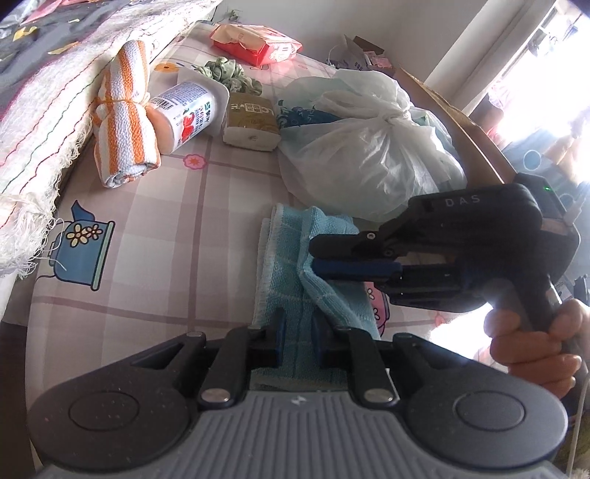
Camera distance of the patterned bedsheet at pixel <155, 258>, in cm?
Around 16.4 centimeters.
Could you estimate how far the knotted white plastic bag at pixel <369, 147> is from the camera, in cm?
Around 22.8 centimeters.
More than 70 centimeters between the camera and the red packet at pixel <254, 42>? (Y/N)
N.
